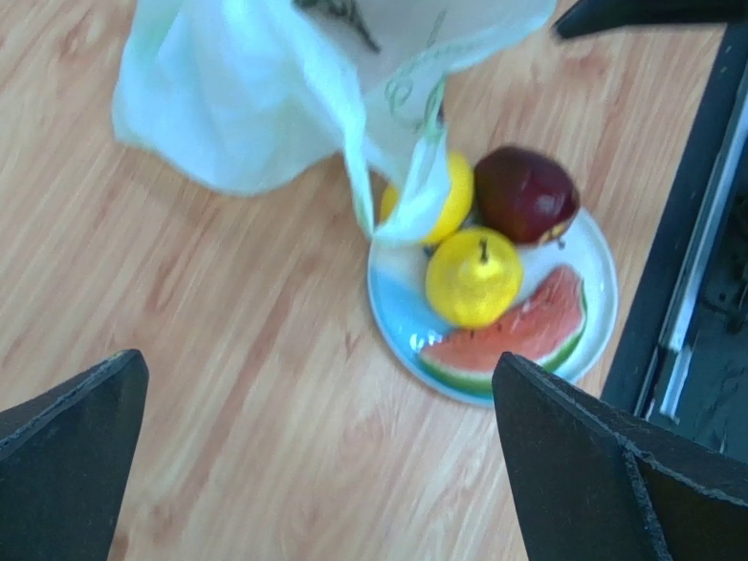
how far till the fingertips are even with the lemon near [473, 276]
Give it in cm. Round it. Along the gripper's pointing direction, the lemon near [473, 276] lies ahead of the fingertips by 21 cm.
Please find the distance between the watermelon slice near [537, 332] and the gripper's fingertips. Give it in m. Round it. Distance from the claw tips to the watermelon slice near [537, 332] is estimated at 0.36 m.
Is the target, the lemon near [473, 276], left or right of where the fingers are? Measured against the claw, the lemon near [473, 276] lies right.
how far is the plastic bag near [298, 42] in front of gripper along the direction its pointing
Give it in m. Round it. The forward offset of the plastic bag near [298, 42] from the gripper's fingertips along the gripper's pointing direction is 0.25 m.
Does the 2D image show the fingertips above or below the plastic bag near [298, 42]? The fingertips appear below the plastic bag near [298, 42] in the 2D image.
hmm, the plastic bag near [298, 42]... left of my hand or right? Measured against the claw, the plastic bag near [298, 42] lies left.
